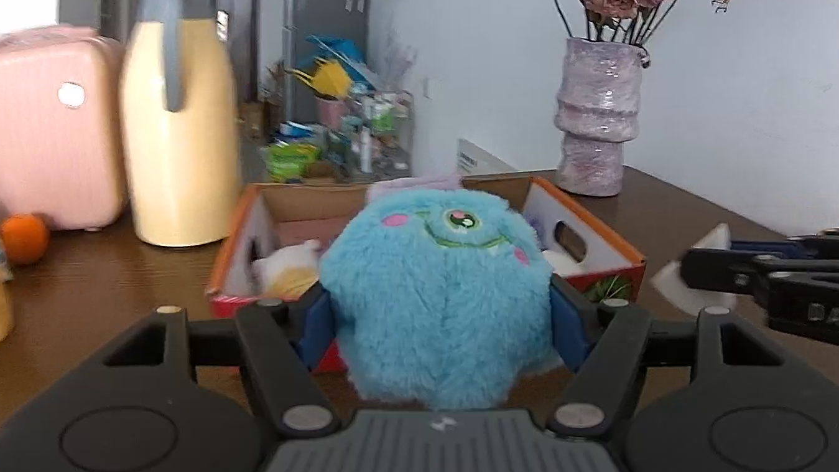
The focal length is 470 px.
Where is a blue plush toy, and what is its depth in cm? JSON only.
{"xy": [436, 283], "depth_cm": 12.2}
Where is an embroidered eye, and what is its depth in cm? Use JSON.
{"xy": [456, 218], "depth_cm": 14.3}
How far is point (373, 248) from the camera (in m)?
0.13
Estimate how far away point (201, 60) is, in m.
0.42
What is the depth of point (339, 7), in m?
2.87
